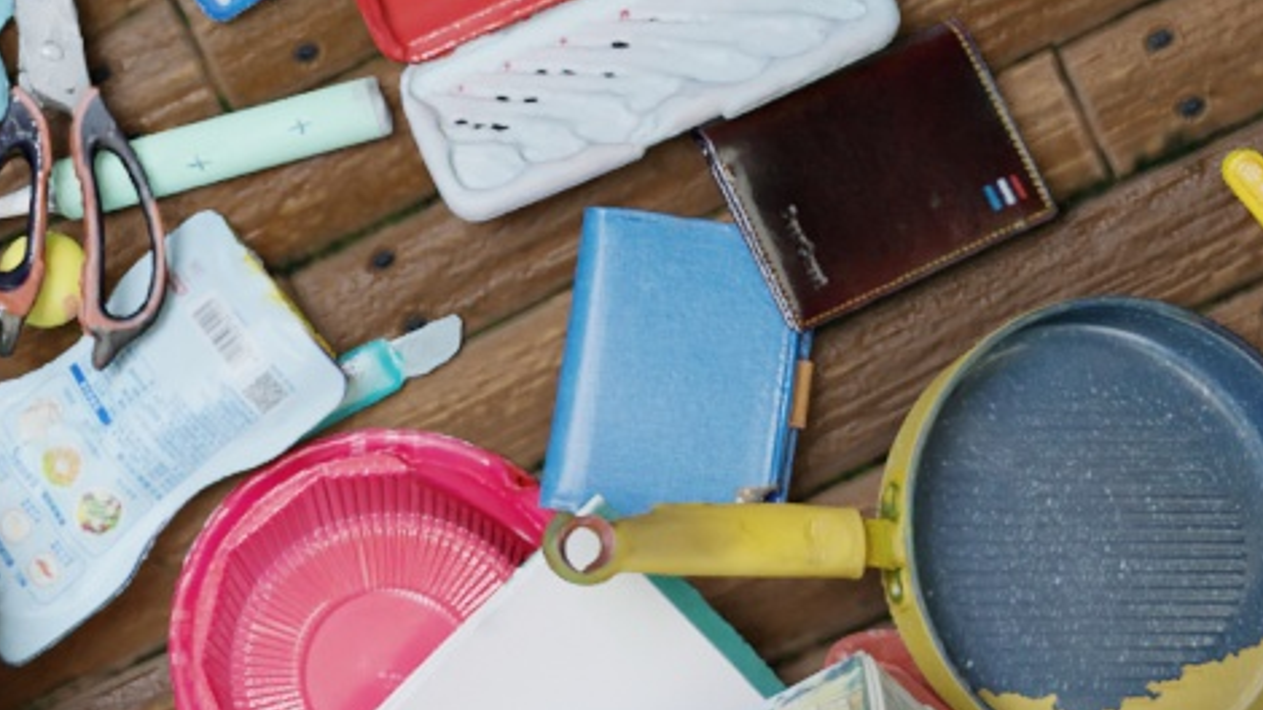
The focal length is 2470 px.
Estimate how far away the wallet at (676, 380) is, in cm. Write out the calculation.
Opposite edges: (635, 209), (635, 513)
Real size: about 12.8 cm
Size in the image = 513 - 209 = 304 px
Distance = focal length * real size / size in the image = 2470 * 12.8 / 304 = 104.0 cm
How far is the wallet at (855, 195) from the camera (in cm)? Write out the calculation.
Opposite edges: (745, 239), (1012, 116)
Real size: about 12.2 cm
Size in the image = sqrt((1012 - 745)^2 + (239 - 116)^2) = 294 px
Distance = focal length * real size / size in the image = 2470 * 12.2 / 294 = 102.5 cm
